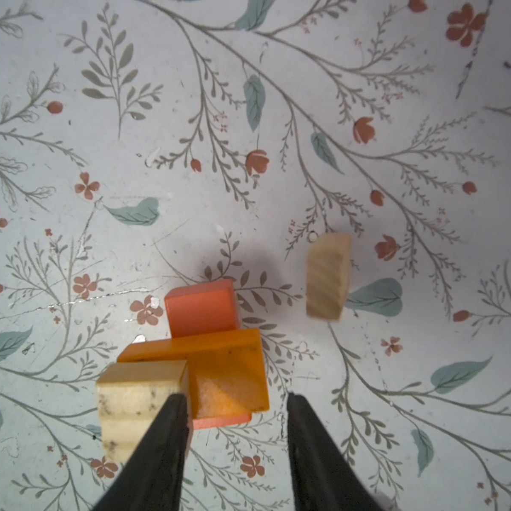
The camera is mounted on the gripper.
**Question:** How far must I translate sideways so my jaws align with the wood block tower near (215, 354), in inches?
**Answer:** 0.3 to the left

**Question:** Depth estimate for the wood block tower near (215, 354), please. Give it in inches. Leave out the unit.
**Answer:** 4.3

